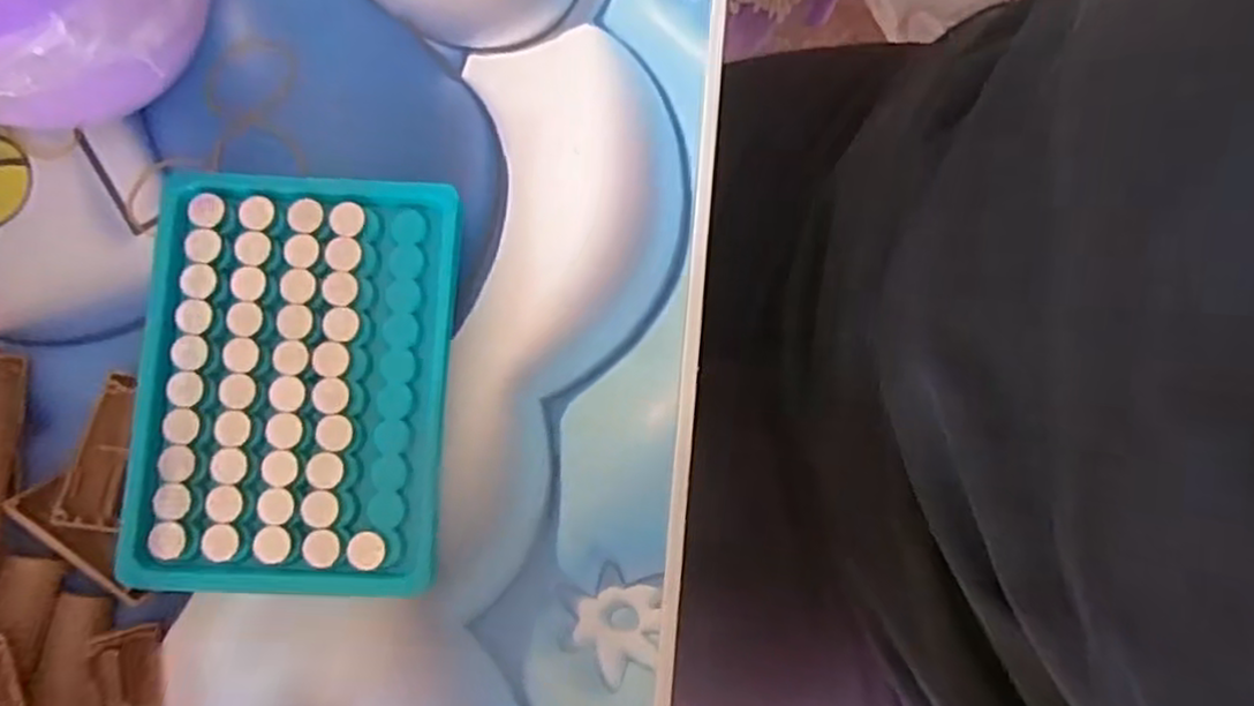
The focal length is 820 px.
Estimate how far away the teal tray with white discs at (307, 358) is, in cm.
26.5
